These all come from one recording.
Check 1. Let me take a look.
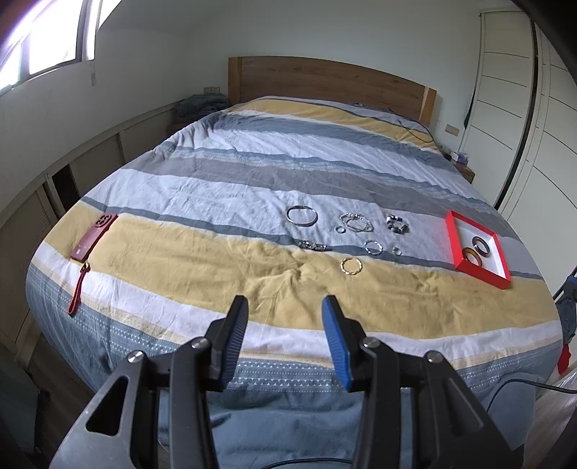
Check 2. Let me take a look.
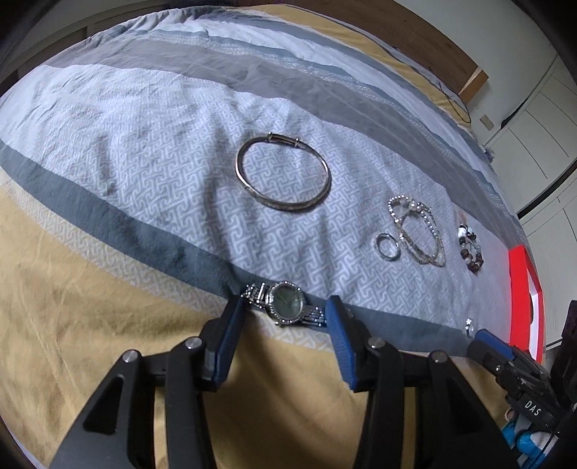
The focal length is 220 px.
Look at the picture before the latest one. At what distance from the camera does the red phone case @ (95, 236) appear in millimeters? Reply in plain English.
The red phone case @ (95, 236) sits about 382 millimeters away.
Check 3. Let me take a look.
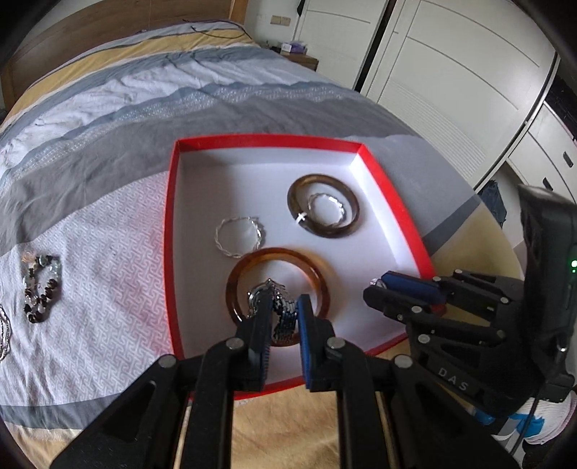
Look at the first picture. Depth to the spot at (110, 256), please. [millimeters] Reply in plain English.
Maybe 345 millimeters.
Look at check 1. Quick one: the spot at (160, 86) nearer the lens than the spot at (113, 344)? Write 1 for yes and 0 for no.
0
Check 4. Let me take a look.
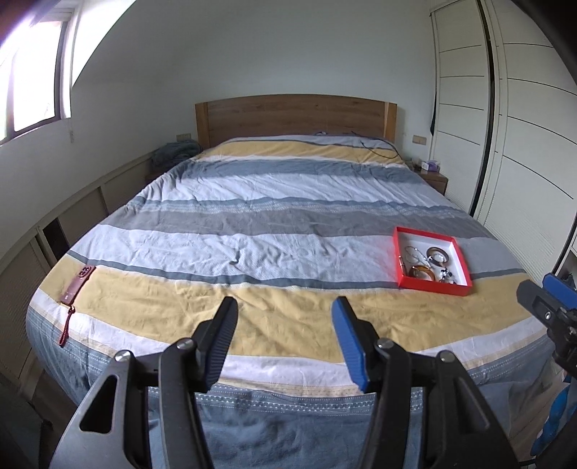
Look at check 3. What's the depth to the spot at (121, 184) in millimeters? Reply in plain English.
I'd say 180 millimeters.
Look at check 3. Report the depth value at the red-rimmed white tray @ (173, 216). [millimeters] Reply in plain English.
I'd say 146 millimeters.
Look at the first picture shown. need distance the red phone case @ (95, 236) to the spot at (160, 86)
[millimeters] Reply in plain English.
I get 1608 millimeters.
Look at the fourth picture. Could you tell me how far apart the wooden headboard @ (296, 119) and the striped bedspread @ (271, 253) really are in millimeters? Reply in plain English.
I get 1616 millimeters.
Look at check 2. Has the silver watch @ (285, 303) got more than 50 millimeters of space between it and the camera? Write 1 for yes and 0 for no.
1
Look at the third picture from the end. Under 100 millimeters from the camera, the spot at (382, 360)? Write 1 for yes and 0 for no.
1
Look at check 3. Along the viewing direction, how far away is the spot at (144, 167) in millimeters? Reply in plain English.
I'd estimate 197 millimeters.
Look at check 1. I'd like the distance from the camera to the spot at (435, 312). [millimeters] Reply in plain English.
324 millimeters, roughly.
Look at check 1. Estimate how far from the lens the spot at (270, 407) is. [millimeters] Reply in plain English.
Close to 218 millimeters.
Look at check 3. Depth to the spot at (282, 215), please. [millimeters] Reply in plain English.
200 millimeters from the camera.
